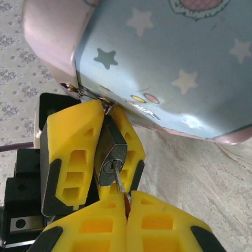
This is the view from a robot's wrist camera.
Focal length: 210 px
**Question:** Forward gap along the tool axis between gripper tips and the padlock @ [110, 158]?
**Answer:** 2.1 centimeters

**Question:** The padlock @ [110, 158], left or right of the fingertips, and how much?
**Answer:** 0.8 centimeters left

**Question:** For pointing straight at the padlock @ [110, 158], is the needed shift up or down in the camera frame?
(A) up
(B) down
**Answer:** (A)

